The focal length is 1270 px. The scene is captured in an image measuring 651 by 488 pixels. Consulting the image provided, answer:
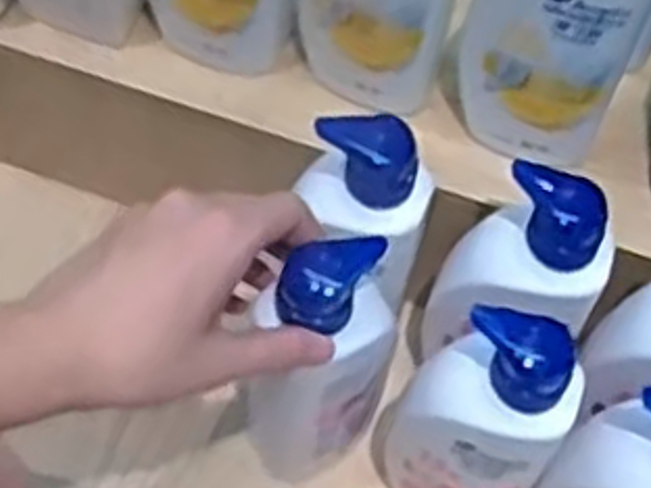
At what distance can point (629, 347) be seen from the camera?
653 millimetres

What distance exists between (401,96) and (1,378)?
299mm

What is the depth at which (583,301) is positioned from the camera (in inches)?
25.27

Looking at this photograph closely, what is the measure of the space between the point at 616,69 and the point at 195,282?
236 millimetres

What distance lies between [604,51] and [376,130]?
0.115 metres

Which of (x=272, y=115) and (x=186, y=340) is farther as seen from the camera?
(x=272, y=115)

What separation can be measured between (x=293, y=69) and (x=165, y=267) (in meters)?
0.235

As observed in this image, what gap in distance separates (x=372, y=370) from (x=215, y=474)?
141 mm

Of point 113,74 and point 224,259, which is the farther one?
point 113,74

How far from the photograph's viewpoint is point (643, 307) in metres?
0.651

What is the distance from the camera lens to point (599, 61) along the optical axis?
0.605 m

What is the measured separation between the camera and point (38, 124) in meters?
0.759

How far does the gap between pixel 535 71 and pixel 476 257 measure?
0.100 m

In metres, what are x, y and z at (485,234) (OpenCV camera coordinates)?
(0.083, -0.005, 0.662)

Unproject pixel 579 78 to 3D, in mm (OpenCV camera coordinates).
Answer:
(124, -81, 622)

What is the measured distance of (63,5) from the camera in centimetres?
67.4

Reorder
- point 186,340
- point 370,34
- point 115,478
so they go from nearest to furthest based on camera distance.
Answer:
point 186,340 → point 370,34 → point 115,478

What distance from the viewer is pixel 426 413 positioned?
0.636m

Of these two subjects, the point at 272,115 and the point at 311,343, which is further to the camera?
the point at 272,115

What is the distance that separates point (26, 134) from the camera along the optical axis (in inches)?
30.38

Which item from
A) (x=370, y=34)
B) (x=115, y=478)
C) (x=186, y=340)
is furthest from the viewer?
(x=115, y=478)

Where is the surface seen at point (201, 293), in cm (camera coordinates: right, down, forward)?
(-5.2, 2.0, 53.0)

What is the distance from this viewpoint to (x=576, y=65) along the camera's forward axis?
2.007 ft
